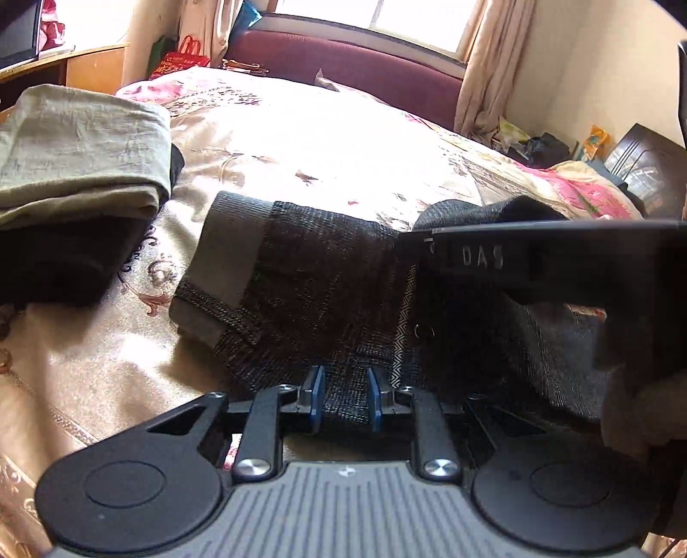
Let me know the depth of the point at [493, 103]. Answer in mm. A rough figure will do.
1761

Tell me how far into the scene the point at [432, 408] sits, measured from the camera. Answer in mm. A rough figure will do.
85

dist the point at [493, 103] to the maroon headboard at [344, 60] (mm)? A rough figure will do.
1066

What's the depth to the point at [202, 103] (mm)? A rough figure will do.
559

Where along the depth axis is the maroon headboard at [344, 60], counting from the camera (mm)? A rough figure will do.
1679

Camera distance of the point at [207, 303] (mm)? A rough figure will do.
164

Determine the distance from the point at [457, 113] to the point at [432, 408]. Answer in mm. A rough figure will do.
2286

